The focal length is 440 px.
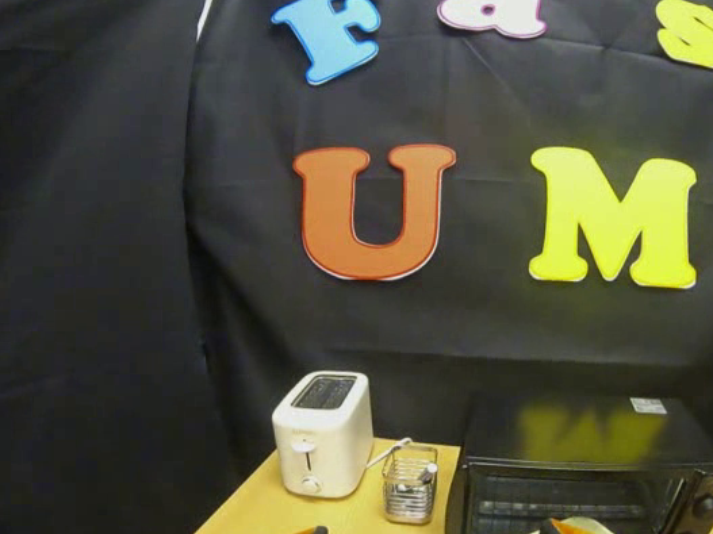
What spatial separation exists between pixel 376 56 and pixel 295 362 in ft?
2.338

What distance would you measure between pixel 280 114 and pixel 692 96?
2.681ft

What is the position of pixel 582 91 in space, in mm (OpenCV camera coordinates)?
(391, -404, 679)

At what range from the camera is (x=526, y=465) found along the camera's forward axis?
354 mm

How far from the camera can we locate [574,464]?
341 mm

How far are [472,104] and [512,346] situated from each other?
51.9cm

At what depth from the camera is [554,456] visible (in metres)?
0.360

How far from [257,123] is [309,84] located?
0.134 meters

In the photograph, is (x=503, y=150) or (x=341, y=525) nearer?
(x=341, y=525)

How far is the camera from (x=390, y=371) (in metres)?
0.791

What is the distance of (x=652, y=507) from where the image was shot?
0.352 metres

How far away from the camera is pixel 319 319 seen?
32.42 inches

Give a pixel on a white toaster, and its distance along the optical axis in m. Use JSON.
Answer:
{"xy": [322, 434], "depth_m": 0.543}

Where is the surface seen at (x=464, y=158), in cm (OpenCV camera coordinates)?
(18.5, -22.9, 75.0)

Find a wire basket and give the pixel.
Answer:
(409,484)

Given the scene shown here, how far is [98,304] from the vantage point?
26.62 inches

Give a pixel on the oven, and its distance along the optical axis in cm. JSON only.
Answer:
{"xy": [586, 477], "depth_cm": 32.8}

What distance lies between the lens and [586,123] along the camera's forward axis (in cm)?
68.4

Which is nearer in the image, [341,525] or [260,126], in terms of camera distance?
[341,525]

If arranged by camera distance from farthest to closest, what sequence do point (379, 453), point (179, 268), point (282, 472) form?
point (179, 268) > point (379, 453) > point (282, 472)
